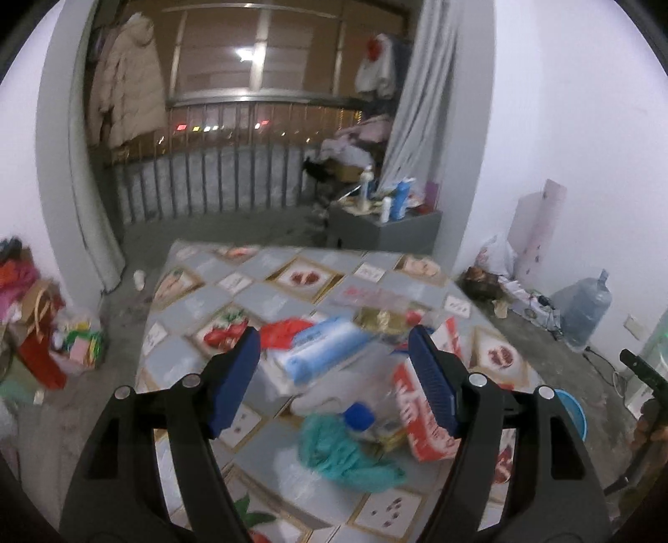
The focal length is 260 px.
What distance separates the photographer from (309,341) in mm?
338

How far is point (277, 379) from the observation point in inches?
12.16

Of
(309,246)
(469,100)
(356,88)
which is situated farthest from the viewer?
(356,88)

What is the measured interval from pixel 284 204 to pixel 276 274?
2000mm

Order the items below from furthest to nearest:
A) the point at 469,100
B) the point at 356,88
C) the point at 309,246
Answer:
the point at 356,88 > the point at 309,246 > the point at 469,100

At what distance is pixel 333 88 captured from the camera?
2078 millimetres

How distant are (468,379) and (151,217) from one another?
257.5 cm

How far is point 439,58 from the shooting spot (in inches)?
40.01

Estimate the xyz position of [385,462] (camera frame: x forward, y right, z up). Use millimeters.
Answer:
(219, 56, -219)

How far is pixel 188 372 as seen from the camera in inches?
11.35

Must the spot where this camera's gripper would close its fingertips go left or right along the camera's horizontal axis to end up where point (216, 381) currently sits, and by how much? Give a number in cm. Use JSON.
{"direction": "left", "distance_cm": 3.9}

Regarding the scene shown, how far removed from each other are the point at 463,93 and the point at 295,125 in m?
1.47

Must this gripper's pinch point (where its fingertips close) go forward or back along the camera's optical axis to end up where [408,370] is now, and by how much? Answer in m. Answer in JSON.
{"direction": "forward", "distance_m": 0.112}

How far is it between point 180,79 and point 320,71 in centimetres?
131.8

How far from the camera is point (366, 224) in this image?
111.1cm

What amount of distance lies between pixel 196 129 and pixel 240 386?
91.39 inches

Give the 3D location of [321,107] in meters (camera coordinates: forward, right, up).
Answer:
(2.014, -0.132, 1.441)

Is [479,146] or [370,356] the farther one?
[479,146]

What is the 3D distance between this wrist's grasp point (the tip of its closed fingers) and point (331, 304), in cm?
33.6

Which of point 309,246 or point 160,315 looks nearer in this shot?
point 160,315

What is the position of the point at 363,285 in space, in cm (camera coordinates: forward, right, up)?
(52.6, 5.6, -4.2)

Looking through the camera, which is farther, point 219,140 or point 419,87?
point 219,140

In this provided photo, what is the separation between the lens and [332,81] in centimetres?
203.7

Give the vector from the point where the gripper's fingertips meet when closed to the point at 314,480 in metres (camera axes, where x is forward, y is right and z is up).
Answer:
(0.068, -0.023, -0.191)

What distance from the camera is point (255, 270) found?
53.8 centimetres

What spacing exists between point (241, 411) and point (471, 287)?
1401 millimetres

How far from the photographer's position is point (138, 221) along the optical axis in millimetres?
1849
